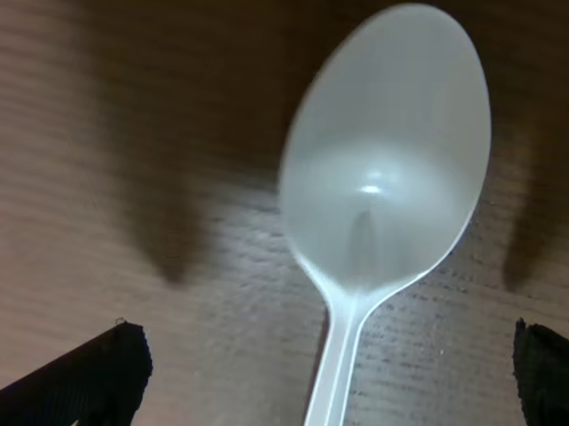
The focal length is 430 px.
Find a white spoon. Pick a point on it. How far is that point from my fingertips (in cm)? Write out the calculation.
Where the fingertips would meet: pixel (321, 347), depth ≈ 9.5 cm
White spoon: pixel (385, 155), depth ≈ 8.2 cm
Forward = object depth - fingertip depth = 8.2 - 9.5 = -1.3 cm
Right of the fingertips ≈ 1.2 cm
Down from the fingertips ≈ -4.1 cm
Total distance = sqrt(forward^2 + right^2 + down^2) = sqrt((-1.3)^2 + 1.2^2 + (-4.1)^2) = 4.5 cm
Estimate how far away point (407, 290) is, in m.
0.107
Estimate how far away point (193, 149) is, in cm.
9.3
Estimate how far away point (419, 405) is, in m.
0.127
